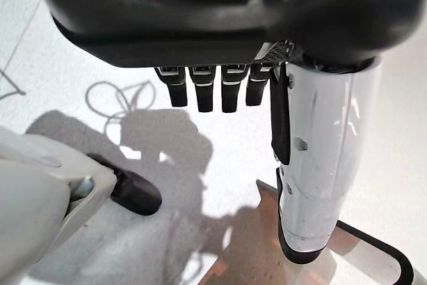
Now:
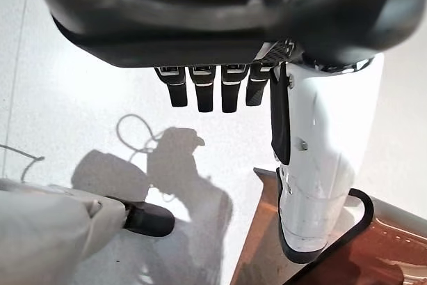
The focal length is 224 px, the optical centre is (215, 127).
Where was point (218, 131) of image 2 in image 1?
[235, 128]
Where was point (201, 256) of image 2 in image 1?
[174, 251]
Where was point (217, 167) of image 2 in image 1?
[221, 165]
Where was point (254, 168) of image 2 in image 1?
[257, 180]
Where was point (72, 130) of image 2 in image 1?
[88, 71]
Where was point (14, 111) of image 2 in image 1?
[34, 28]
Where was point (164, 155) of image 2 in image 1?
[173, 133]
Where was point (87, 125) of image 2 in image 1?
[104, 72]
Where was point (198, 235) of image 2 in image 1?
[179, 227]
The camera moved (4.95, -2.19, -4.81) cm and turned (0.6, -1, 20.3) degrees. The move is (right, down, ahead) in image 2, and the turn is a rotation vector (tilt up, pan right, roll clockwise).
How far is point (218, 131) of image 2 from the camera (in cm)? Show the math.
Same point in image 1: (235, 128)
Lens distortion: small
With the camera's turn undone = (235, 128) rotated by (-0.6, 1, -20.3) degrees = (238, 123)
Shift in x = 238 − 218 = 20 px
Pixels from centre = 238 − 215 = 23 px
Depth = (focal length × move right − pixels from centre × move ahead) ÷ shift = (224 × 4.95 − 23 × (-4.81)) ÷ 20 = (1108.8 − (-110.63)) ÷ 20 = 1219.43 ÷ 20 = 61.0 cm
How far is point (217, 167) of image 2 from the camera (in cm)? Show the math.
Same point in image 1: (221, 165)
Lens distortion: small
With the camera's turn undone = (221, 165) rotated by (-0.6, 1, -20.3) degrees = (238, 162)
Shift in x = 238 − 217 = 21 px
Pixels from centre = 238 − 215 = 23 px
Depth = (focal length × move right − pixels from centre × move ahead) ÷ shift = (224 × 4.95 − 23 × (-4.81)) ÷ 21 = (1108.8 − (-110.63)) ÷ 21 = 1219.43 ÷ 21 = 58.1 cm
